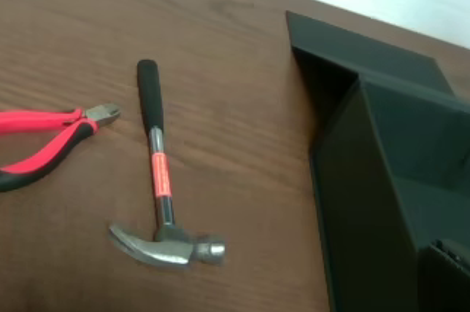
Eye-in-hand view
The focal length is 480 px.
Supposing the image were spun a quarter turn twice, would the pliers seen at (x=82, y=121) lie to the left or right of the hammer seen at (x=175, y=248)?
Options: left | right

right

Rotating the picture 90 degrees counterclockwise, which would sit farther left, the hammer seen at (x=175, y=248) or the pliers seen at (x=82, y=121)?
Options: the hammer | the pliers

the pliers

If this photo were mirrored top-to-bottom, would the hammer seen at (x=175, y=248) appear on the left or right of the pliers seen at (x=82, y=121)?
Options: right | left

right

